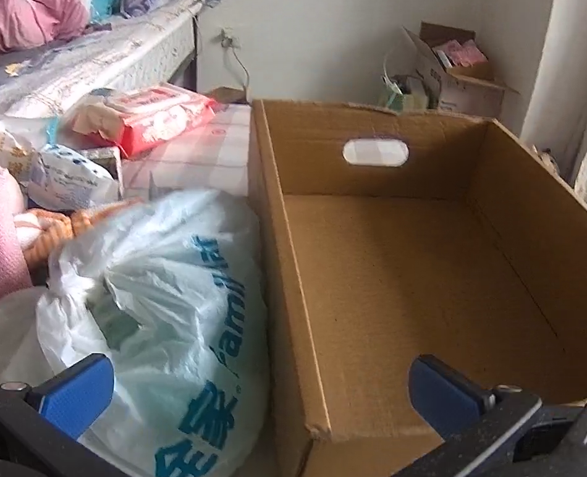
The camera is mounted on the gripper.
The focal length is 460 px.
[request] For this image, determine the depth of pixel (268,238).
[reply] Approximately 0.283 meters.
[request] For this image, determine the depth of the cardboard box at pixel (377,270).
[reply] Approximately 0.444 meters.
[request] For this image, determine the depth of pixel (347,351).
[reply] Approximately 0.358 meters.
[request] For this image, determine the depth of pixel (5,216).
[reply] Approximately 0.312 meters.
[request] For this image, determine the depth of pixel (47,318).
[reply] Approximately 0.221 meters.
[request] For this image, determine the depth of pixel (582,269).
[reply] Approximately 0.342 meters.
